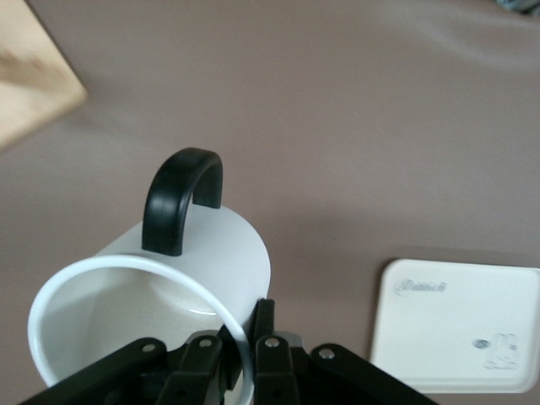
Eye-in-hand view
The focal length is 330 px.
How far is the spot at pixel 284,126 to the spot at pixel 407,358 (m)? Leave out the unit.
0.420
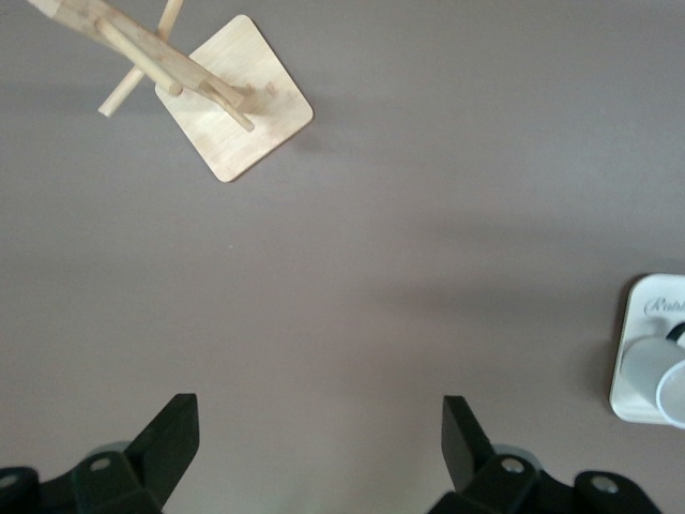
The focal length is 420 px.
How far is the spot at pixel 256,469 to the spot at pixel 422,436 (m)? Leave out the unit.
0.271
